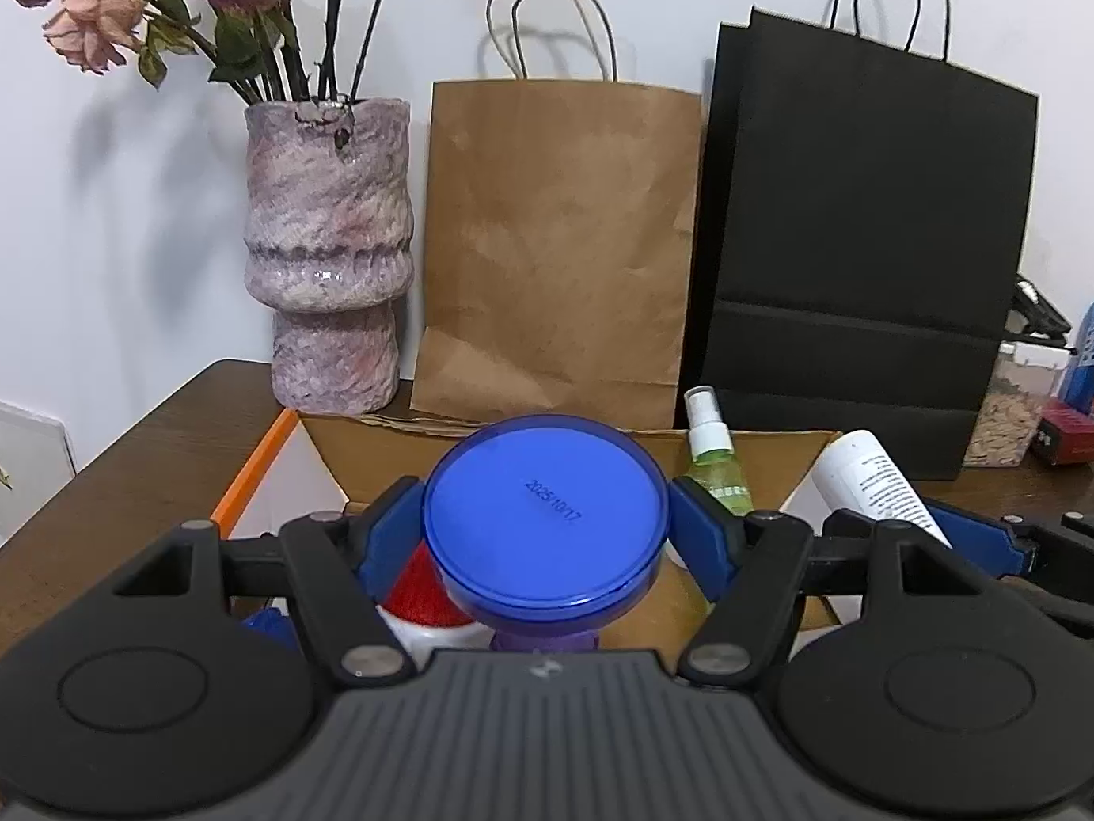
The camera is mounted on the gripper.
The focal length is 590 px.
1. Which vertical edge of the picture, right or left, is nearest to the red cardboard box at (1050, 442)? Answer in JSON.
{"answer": "right"}
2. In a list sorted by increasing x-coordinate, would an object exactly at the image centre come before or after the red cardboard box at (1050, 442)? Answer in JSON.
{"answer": "before"}
